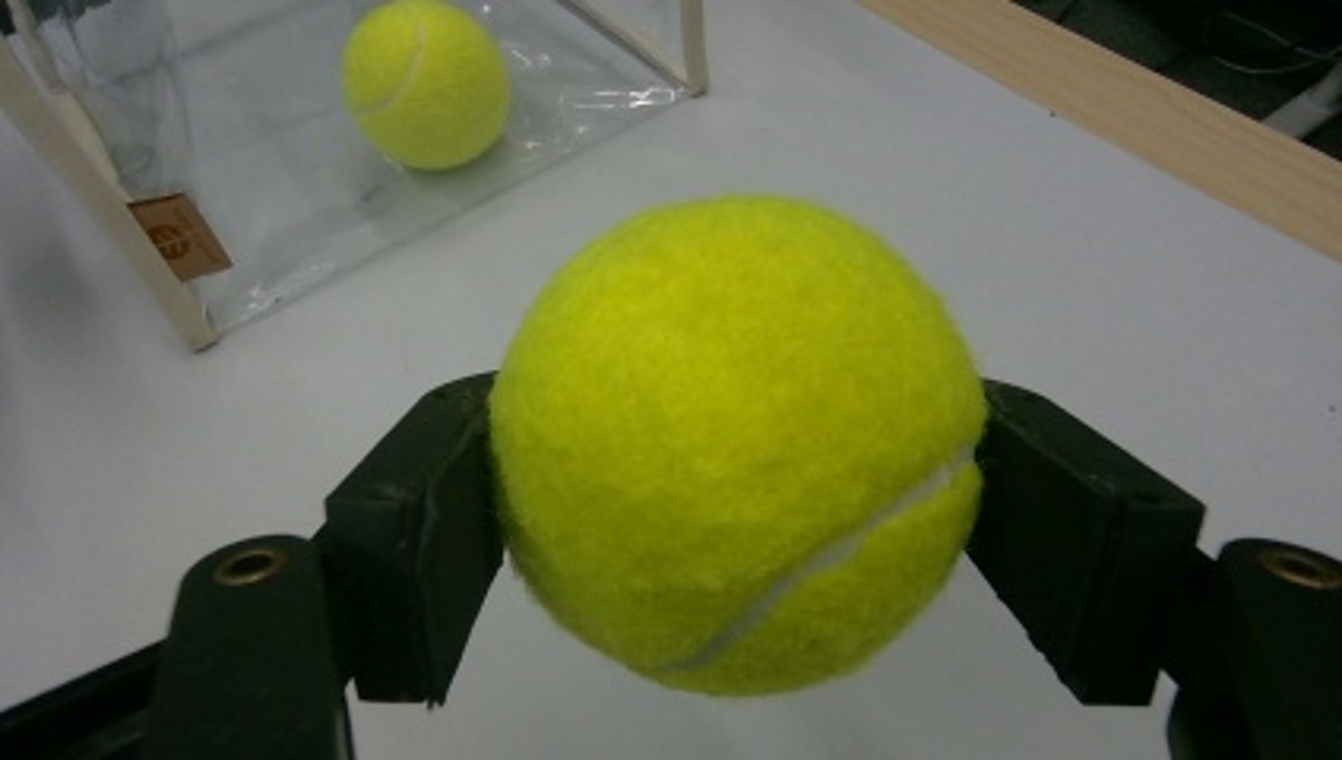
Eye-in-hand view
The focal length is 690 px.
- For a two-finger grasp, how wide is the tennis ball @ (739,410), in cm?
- ~5.9 centimetres
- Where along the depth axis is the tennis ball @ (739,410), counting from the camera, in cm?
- ~7.1 centimetres
